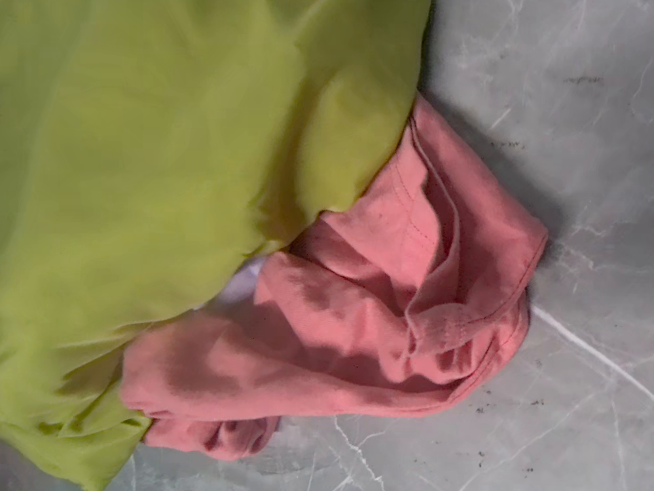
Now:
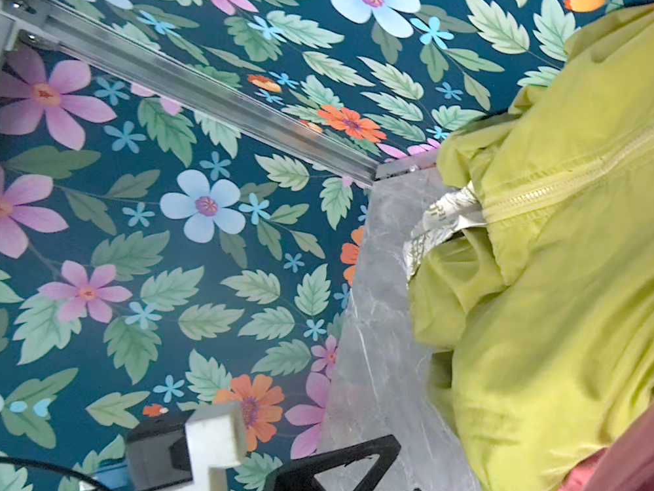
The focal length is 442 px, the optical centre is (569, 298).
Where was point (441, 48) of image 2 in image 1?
out of view
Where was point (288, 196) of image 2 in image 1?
out of view
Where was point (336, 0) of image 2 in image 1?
out of view
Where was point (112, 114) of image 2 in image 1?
out of view
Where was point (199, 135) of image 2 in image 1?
out of view
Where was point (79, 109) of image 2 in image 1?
out of view
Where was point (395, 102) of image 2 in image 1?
out of view
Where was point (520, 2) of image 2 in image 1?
out of view
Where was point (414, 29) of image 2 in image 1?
out of view
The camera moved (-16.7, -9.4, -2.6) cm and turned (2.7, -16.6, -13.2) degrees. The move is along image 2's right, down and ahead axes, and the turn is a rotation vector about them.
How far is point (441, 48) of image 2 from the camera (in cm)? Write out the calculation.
Match in image 1: out of view, so can't triangulate
Depth by eye: about 42.6 cm
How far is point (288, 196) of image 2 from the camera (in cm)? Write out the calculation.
Match in image 1: out of view, so can't triangulate
Depth by eye: about 66.9 cm
